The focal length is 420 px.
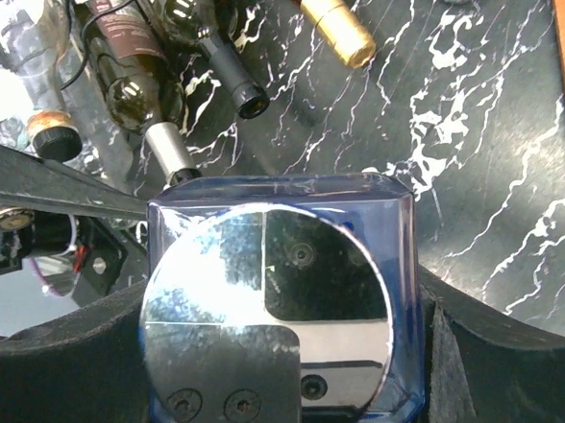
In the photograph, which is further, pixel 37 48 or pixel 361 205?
pixel 37 48

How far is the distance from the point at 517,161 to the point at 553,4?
10.4 centimetres

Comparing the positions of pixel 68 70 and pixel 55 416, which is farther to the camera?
pixel 68 70

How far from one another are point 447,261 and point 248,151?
0.687ft

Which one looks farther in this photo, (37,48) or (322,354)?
(37,48)

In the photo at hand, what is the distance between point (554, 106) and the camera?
270mm

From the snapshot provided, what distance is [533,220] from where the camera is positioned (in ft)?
0.915

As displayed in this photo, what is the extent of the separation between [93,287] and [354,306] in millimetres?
522

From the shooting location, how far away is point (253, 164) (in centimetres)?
40.5

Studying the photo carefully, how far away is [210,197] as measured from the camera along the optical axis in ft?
0.316

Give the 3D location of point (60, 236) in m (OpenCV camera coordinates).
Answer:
(-0.261, 0.030, 0.514)

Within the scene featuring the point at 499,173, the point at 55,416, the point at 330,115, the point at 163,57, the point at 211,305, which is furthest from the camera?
the point at 163,57

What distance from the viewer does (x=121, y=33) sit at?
1.276 feet

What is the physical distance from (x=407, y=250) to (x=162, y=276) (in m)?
0.053

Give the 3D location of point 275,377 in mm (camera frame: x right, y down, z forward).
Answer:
(-1, 33, 82)

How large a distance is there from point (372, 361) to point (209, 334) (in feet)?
0.107

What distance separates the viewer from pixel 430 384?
0.090m

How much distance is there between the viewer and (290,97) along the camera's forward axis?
380mm

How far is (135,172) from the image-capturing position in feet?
1.607

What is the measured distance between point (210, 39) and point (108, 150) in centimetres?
18.9

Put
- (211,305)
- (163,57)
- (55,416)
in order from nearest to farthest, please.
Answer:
(55,416)
(211,305)
(163,57)

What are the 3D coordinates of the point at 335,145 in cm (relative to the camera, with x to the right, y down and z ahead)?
(4.7, -5.7, 35.8)

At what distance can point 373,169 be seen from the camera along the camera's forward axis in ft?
1.119
